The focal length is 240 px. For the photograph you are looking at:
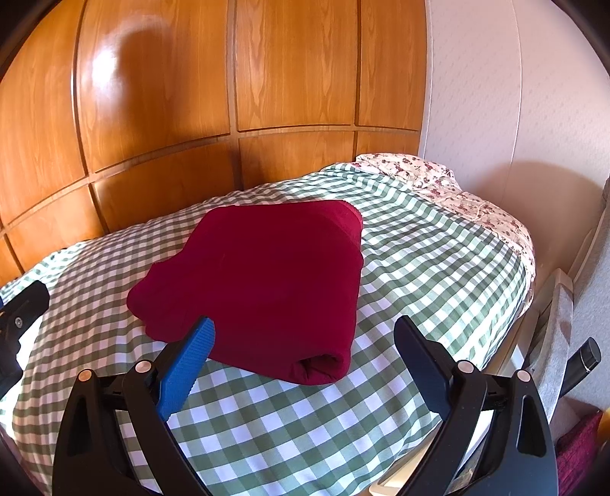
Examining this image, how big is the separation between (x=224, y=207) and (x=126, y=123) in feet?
1.198

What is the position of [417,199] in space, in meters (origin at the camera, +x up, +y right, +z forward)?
(0.131, 0.269, 0.487)

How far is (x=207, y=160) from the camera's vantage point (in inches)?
20.43

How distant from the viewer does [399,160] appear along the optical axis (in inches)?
26.21

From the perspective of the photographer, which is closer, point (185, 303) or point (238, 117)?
point (185, 303)

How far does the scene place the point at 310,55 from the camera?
461 millimetres

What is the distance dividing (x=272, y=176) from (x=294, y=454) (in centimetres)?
62.8

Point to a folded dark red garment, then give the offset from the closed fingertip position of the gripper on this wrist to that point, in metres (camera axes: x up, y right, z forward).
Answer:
(267, 279), offset (0.015, -0.032, 0.084)

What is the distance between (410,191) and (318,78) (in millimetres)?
399

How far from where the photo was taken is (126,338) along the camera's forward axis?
21.2cm

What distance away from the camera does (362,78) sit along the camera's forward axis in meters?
0.563

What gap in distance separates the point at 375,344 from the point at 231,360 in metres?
0.145

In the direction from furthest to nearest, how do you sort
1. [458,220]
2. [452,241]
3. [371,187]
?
[371,187]
[458,220]
[452,241]

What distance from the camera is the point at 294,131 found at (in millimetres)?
583

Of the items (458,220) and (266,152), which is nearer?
(458,220)

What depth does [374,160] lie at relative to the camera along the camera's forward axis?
67.9 cm

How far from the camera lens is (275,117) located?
1.758 feet

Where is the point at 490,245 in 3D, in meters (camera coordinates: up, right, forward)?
(0.021, 0.394, 0.373)

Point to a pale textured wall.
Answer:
[496, 95]
